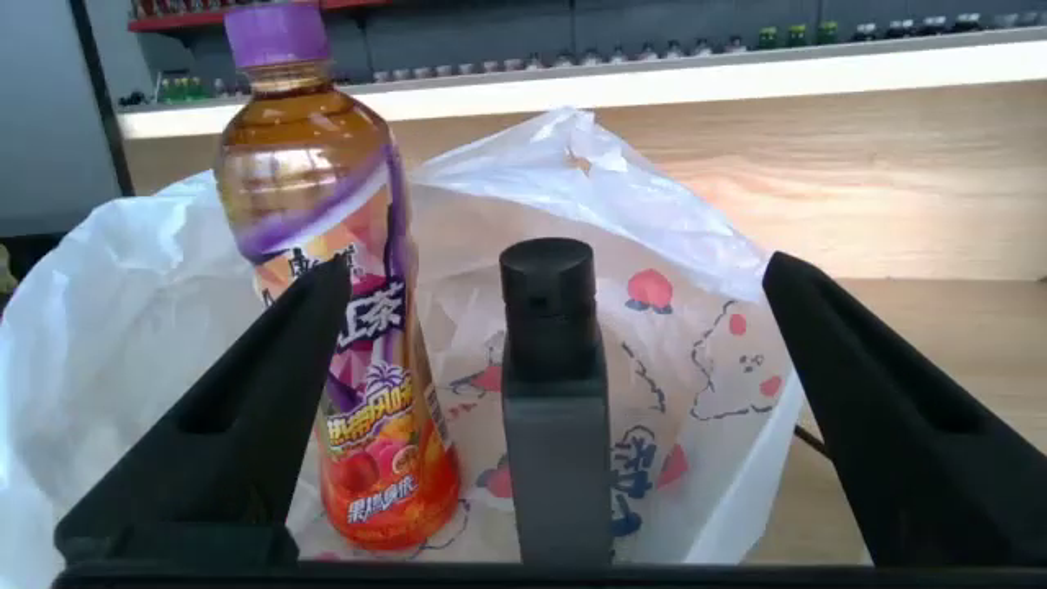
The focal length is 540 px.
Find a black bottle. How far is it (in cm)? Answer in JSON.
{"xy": [553, 368], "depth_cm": 18.1}
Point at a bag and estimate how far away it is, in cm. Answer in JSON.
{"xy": [136, 293], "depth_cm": 23.4}
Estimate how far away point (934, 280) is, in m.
0.422
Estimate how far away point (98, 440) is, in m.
0.201
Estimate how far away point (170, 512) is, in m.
0.062
